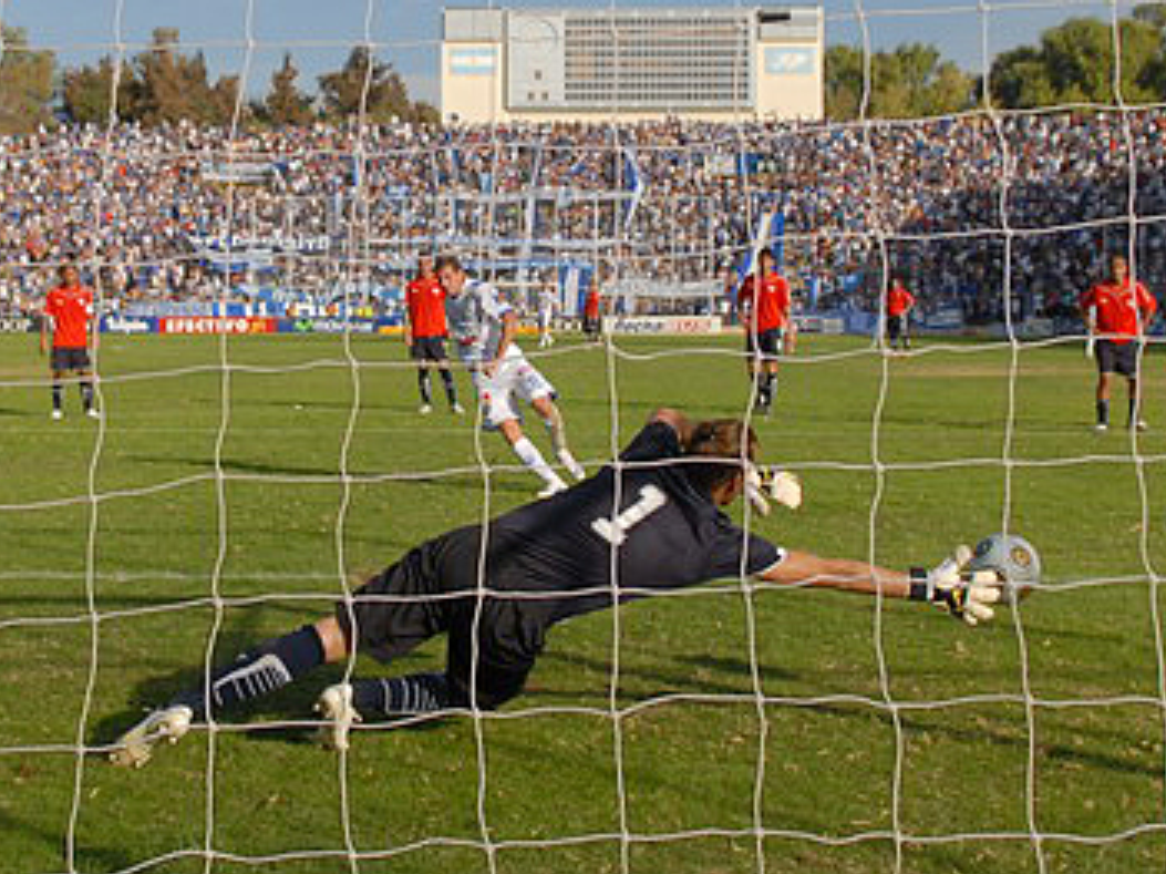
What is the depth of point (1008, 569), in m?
6.18
